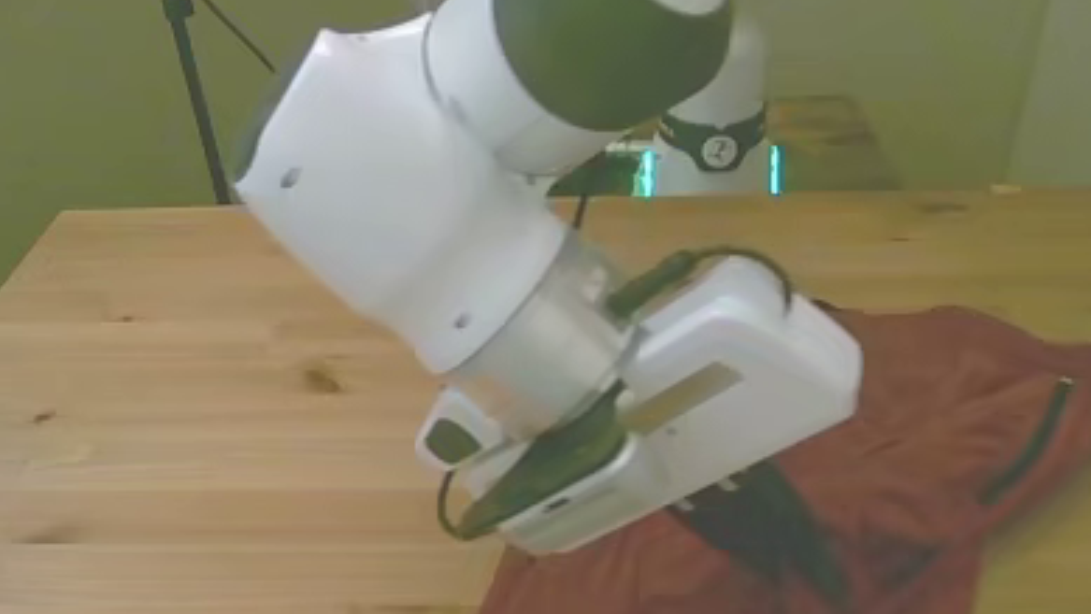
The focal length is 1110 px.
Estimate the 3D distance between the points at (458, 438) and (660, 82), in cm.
18.5
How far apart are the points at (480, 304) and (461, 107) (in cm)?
8.9
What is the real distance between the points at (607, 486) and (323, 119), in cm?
21.5
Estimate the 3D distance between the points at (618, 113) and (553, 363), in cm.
10.3
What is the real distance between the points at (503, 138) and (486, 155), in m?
0.03
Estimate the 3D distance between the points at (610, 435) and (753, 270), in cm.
11.1
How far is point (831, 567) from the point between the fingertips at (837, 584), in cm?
2.0
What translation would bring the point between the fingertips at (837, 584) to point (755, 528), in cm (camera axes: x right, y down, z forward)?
-4.4, -3.3, -2.6
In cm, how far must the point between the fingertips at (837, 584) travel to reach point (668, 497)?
10.3
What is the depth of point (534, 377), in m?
0.45
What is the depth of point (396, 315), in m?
0.45
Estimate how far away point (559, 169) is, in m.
0.49
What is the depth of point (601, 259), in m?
0.46
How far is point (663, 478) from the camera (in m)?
0.50
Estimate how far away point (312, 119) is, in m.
0.41
